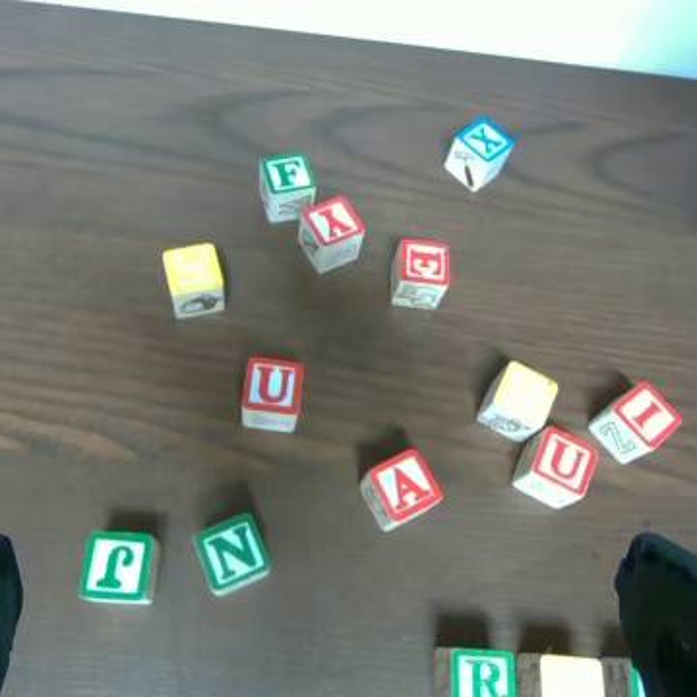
**Sweeping the block at pixel x=401, y=494 closer to the plain cube at pixel x=514, y=413: fingers go on which side of the block at pixel x=401, y=494, left or right, in the camera view? Answer in JSON.**
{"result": "left"}

**From the camera's own point of view, is the plain cube at pixel x=514, y=413 toward its left or right? Answer in JSON.**
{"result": "right"}

**If the robot collected items in top-down order as shown in the photo, which of the baseball-face cube at pixel x=333, y=229 or the block at pixel x=401, y=494 would be collected earlier? Answer in JSON.**
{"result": "the baseball-face cube"}

